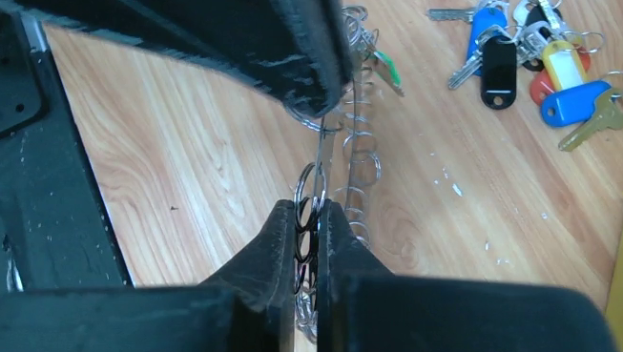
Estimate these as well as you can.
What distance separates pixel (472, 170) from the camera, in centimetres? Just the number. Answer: 26.0
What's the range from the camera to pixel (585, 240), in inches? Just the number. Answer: 9.8
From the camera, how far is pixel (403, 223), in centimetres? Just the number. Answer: 25.7
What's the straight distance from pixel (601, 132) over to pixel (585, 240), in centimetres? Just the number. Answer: 7.1
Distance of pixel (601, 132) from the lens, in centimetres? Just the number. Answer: 25.9
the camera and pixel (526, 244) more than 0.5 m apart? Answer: No.
